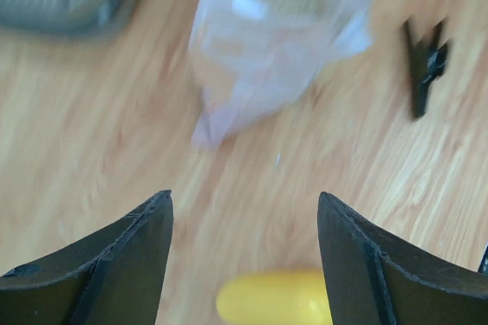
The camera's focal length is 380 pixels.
Q1. Which side edge, left or right, would the black clip leave the frame through if it took the shortest horizontal path out?
A1. right

Q2. Is the black clip closer to the right or left edge of the photo?
A2. right

